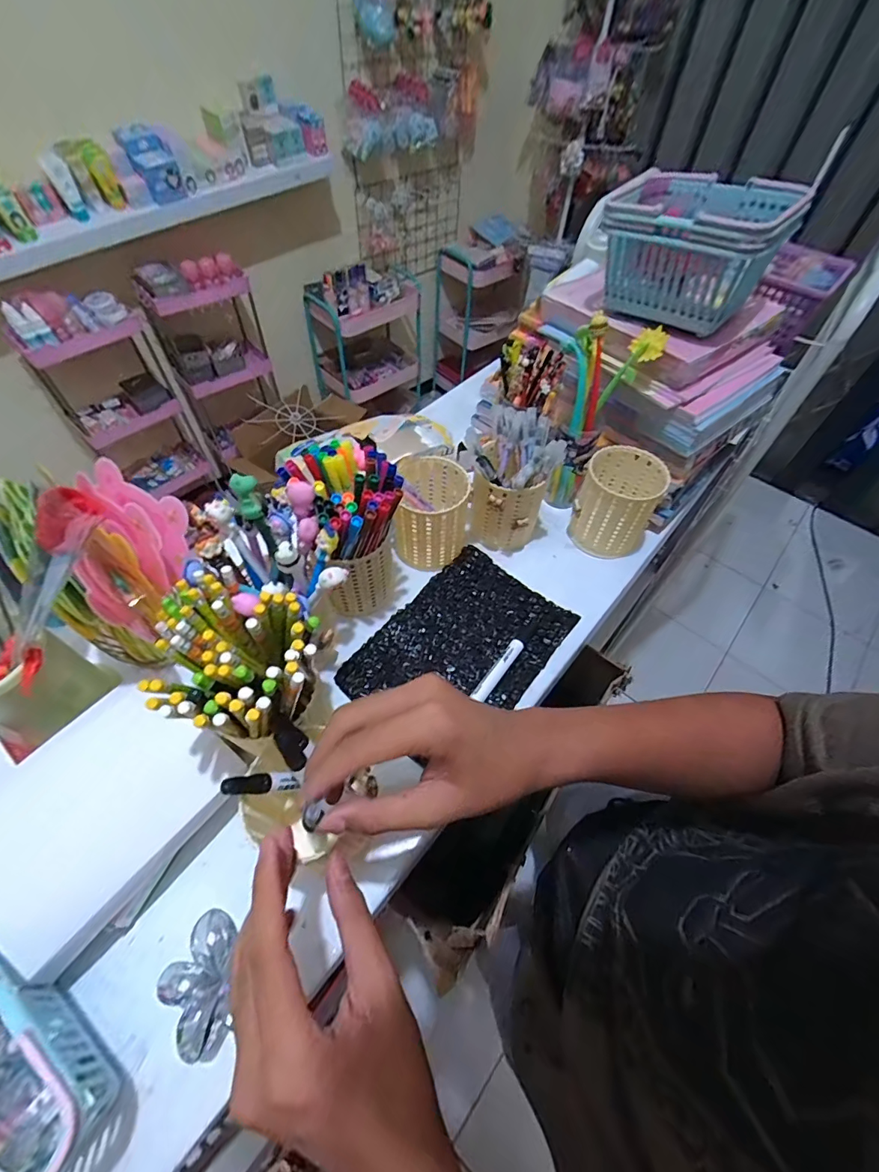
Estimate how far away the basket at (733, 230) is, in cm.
47.5
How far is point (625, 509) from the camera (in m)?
0.501
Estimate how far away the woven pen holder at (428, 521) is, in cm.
52.5
